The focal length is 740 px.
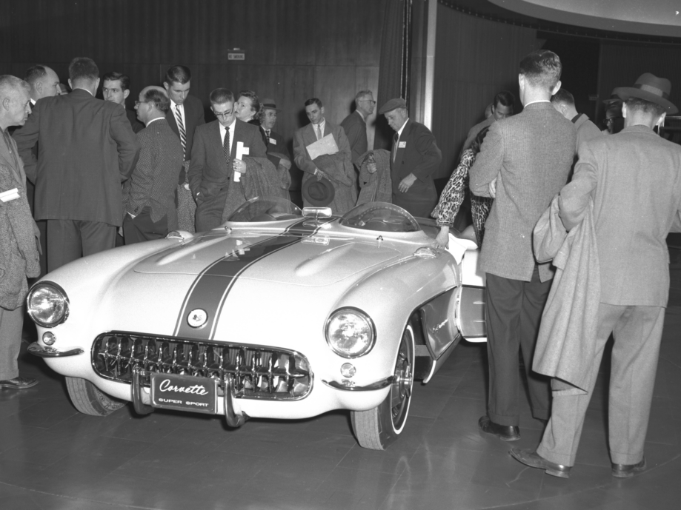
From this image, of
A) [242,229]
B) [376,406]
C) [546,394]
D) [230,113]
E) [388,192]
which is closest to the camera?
[376,406]

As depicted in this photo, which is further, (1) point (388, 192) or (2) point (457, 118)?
(2) point (457, 118)

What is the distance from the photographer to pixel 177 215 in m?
5.87

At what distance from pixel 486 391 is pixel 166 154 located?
9.47 feet

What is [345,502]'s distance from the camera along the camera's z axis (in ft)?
9.64

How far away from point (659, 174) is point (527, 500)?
57.1 inches

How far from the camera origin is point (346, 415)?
398 cm

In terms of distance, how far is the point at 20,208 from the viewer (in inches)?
159

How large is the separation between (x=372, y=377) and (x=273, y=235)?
1562mm

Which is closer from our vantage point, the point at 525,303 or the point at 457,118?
the point at 525,303

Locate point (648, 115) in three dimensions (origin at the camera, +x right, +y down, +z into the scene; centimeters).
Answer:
(133, -61, 325)

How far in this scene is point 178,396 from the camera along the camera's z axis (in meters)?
3.08

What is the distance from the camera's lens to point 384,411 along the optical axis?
11.1ft

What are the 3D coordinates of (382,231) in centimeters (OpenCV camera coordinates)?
(24, -14, 431)

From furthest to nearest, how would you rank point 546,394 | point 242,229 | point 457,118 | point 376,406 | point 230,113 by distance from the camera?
1. point 457,118
2. point 230,113
3. point 242,229
4. point 546,394
5. point 376,406

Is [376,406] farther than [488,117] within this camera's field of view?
No

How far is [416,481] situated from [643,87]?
1.99 meters

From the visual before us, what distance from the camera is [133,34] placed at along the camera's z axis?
11.2m

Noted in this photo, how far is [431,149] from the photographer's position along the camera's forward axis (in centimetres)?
651

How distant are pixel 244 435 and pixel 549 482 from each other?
144 cm

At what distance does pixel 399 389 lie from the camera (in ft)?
11.9

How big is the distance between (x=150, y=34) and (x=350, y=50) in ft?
10.0

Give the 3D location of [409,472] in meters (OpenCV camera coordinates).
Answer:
(0.30, 0.95, 3.25)
